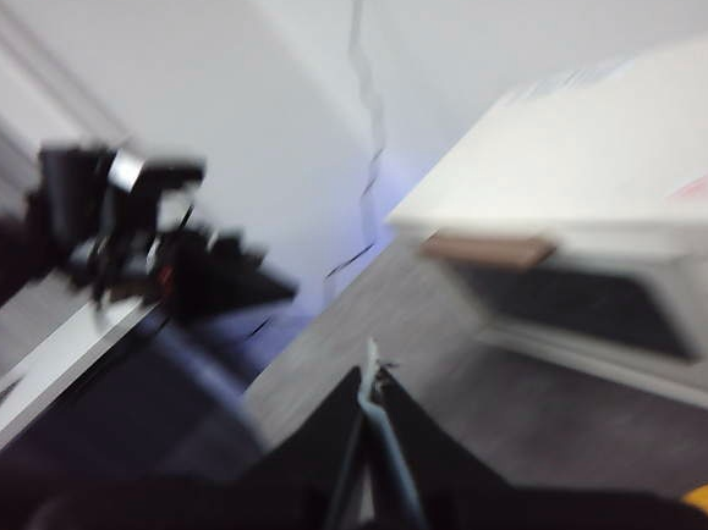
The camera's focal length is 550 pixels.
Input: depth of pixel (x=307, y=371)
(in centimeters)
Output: Pixel (x=307, y=371) sits about 85 cm away.
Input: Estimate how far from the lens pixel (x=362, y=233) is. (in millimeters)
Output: I'd say 1377 mm.
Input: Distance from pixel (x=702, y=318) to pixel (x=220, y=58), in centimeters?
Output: Roughly 109 cm in a straight line.
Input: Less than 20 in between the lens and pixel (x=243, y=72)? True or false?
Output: False
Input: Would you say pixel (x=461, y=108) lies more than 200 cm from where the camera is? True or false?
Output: False
